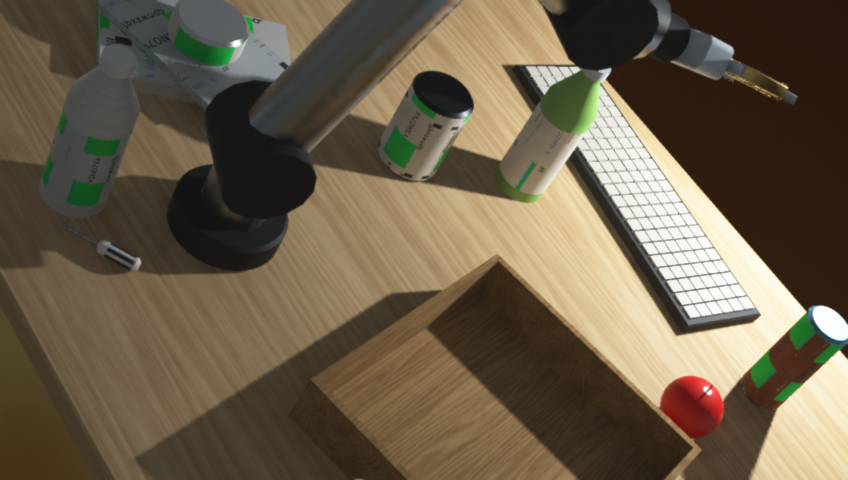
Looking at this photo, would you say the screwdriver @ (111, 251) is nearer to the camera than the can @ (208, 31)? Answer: Yes.
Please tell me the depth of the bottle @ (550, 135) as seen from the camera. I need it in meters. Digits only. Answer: 1.43
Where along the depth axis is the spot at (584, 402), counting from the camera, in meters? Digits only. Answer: 1.32
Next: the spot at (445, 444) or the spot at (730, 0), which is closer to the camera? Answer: spot at (445, 444)
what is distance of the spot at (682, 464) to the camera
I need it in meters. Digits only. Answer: 1.24
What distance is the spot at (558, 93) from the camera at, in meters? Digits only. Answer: 1.42
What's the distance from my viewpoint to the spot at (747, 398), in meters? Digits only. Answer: 1.44
